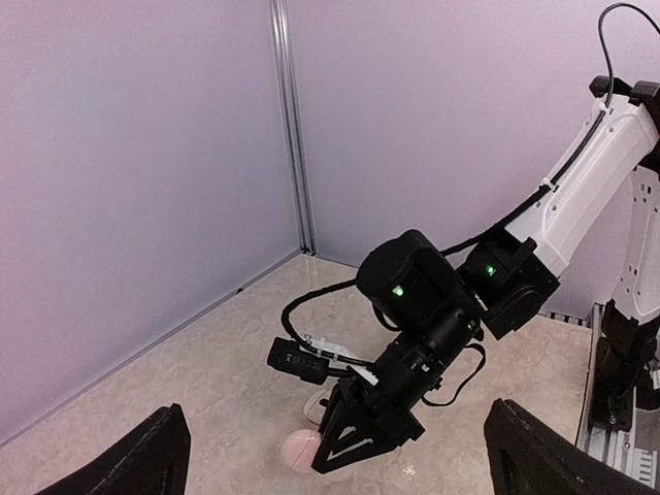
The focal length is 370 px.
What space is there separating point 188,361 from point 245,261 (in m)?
0.310

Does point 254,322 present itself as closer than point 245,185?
Yes

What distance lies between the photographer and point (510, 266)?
0.905ft

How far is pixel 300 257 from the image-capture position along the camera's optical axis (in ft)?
3.029

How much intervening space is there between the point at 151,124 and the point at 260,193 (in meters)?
0.322

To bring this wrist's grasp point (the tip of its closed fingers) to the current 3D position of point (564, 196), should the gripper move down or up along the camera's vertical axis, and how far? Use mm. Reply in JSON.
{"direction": "up", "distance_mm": 95}

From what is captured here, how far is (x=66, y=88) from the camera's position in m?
0.439

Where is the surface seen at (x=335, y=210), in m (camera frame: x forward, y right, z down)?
(0.914, 0.012, -0.094)

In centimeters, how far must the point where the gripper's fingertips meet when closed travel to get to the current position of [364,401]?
20.7

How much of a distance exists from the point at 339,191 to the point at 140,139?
0.479 metres

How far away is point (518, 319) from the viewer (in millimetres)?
278

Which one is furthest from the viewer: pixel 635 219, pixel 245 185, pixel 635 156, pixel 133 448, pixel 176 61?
pixel 245 185

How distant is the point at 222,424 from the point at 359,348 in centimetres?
25.8

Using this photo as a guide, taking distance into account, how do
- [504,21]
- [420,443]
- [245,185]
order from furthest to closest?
[245,185] > [504,21] > [420,443]

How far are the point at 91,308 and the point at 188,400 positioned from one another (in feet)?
0.811

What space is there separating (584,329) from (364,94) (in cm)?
64.7

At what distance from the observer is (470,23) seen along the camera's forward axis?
0.539 metres

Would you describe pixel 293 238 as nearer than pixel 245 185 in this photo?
No

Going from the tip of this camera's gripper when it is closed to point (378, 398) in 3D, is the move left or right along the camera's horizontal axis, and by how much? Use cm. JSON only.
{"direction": "right", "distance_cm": 3.6}

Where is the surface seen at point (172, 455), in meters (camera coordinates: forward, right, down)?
(0.087, -0.046, 0.060)

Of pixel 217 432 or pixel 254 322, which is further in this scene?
pixel 254 322

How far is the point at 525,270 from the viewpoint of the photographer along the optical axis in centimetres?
27.1

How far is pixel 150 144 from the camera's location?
1.948ft

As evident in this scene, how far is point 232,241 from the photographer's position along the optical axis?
0.806 m

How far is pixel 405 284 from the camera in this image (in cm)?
27.9

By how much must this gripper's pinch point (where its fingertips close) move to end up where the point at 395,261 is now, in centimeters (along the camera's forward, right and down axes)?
(18.8, 4.9, -4.0)

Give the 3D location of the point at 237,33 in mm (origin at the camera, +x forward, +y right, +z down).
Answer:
(683, -204, -468)
